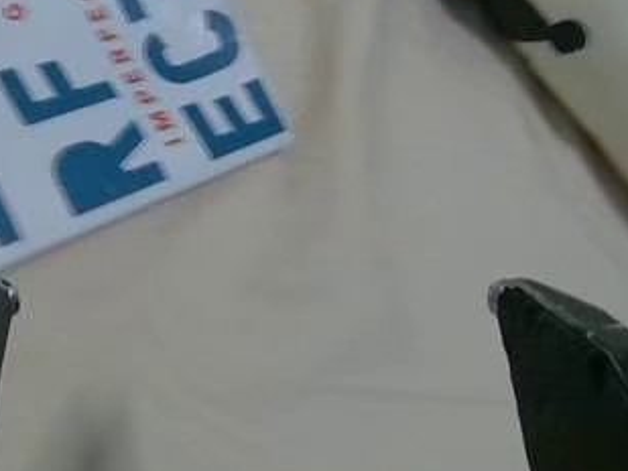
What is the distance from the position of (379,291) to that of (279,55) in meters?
0.11

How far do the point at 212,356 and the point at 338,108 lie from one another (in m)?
0.13

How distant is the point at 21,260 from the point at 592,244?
0.26 metres

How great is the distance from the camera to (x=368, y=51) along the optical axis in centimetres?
39.1

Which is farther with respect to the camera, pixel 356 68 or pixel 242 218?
pixel 356 68

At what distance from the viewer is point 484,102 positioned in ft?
1.35

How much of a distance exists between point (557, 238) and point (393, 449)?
140 millimetres

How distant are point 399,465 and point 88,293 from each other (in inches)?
4.86

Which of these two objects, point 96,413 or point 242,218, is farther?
point 242,218

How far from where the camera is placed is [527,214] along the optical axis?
15.23 inches

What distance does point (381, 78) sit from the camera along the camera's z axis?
1.267ft

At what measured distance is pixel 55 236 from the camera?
272mm

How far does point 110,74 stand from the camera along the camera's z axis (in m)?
0.31

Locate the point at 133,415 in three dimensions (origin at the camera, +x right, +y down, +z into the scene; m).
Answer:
(-0.058, 0.058, 0.265)

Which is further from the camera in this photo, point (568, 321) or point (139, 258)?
point (139, 258)

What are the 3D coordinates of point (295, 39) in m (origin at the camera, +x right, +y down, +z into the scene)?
(-0.009, -0.089, 0.373)

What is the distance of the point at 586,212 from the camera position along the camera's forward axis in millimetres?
405

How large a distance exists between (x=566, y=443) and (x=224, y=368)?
0.654 feet

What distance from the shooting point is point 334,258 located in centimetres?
32.7

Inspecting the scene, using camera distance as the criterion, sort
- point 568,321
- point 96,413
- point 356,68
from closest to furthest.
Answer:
1. point 568,321
2. point 96,413
3. point 356,68

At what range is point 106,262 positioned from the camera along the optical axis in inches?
11.05

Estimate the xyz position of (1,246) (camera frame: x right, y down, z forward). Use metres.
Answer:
(-0.103, 0.004, 0.262)

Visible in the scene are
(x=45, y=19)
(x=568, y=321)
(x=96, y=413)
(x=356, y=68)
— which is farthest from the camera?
(x=356, y=68)
